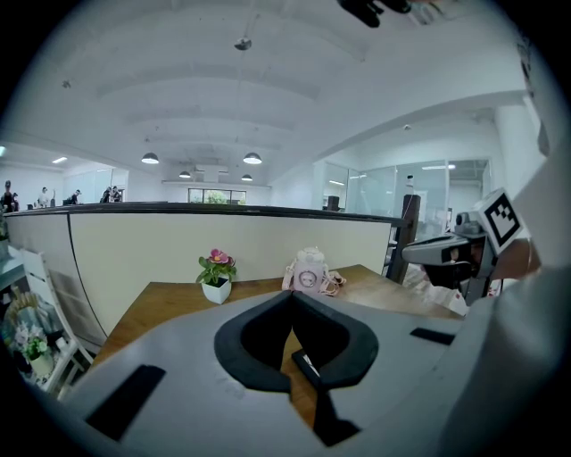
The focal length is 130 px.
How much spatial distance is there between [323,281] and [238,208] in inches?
15.32

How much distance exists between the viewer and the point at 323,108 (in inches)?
88.29

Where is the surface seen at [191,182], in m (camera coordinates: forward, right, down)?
(4.347, -3.752, -1.681)

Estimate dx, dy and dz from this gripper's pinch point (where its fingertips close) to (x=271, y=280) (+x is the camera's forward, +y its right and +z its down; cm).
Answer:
(39.8, -7.7, 16.3)

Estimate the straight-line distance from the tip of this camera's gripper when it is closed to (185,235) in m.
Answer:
0.451

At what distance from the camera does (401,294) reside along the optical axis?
409 millimetres

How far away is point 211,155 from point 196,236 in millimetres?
5394

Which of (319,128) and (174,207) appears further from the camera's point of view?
(319,128)

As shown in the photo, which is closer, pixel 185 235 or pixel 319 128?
pixel 185 235

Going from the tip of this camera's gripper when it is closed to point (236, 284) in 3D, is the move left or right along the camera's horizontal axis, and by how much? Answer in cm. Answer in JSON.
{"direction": "left", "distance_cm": 20.1}

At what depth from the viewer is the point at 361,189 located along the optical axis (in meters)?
3.758

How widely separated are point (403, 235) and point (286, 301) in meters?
1.451

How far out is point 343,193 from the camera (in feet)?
12.407

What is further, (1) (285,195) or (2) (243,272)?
(1) (285,195)

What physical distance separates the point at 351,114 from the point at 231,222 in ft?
7.868

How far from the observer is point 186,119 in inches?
98.25

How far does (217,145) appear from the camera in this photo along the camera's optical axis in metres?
3.817

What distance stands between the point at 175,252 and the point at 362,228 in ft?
2.778

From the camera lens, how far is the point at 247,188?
4961mm

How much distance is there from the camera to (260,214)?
474 mm

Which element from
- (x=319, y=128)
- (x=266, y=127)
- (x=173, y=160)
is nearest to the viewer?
(x=319, y=128)

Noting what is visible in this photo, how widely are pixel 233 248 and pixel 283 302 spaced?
41.0 cm

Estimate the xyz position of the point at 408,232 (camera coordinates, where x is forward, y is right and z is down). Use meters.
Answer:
(1.075, 1.182, 0.062)

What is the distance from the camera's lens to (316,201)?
336.9 centimetres

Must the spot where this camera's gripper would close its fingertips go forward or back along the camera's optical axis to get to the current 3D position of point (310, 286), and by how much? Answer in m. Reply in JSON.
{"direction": "forward", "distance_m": 0.290}

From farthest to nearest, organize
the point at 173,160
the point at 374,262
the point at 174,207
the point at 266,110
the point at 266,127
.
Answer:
the point at 173,160
the point at 266,127
the point at 266,110
the point at 374,262
the point at 174,207

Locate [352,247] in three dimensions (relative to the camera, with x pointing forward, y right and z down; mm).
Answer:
(666, 337, 114)
